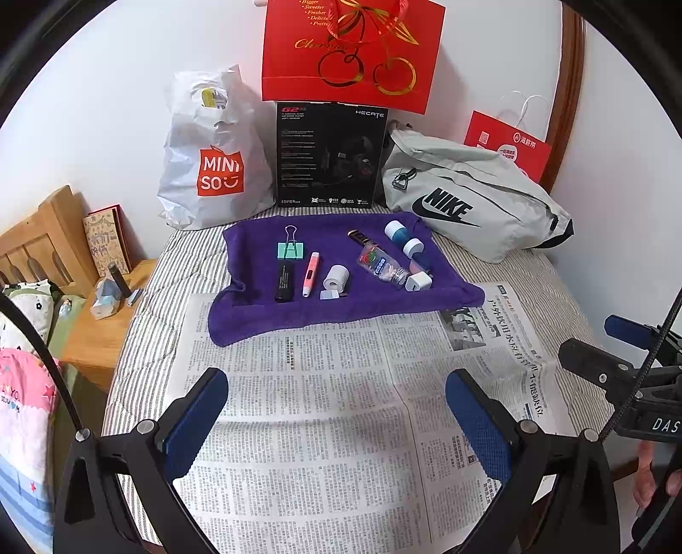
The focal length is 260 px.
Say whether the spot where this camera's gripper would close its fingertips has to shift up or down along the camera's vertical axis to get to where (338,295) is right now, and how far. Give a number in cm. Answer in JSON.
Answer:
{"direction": "up", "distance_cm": 3.5}

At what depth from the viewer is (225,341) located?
30.2 cm

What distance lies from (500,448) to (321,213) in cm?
53.4

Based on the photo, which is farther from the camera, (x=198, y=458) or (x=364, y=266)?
(x=364, y=266)

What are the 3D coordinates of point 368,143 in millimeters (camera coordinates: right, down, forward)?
(60, -300, 449)

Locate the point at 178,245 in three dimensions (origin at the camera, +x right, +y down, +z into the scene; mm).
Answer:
(-307, -98, 433)

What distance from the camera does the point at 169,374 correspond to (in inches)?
10.53

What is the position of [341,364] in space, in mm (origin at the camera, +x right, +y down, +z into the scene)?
(5, 81, 305)

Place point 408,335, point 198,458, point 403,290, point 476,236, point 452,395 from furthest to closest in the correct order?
point 476,236 → point 403,290 → point 408,335 → point 198,458 → point 452,395

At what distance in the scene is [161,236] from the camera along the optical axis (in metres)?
0.626

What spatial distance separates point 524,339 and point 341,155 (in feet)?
1.545

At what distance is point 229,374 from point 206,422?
0.707 feet

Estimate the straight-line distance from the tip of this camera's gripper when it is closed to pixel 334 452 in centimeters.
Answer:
14.9

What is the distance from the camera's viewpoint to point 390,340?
0.333 metres

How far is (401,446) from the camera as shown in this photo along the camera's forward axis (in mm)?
229

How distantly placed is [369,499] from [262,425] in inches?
5.16

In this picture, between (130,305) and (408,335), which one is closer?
(408,335)

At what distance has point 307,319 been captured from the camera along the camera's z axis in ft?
1.080

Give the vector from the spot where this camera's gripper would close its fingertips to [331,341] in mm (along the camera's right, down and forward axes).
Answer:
(-7, 22, 195)

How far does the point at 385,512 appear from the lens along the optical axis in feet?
0.597

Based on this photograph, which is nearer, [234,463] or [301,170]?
[234,463]

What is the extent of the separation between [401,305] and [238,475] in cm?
28.7

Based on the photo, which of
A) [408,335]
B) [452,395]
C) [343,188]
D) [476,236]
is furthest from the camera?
[343,188]

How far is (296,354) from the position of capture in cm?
30.9

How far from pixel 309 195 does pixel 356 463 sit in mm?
492

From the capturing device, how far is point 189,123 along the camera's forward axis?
29.0 centimetres

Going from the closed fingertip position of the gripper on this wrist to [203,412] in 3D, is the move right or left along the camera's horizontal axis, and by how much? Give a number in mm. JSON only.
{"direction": "left", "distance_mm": 49}
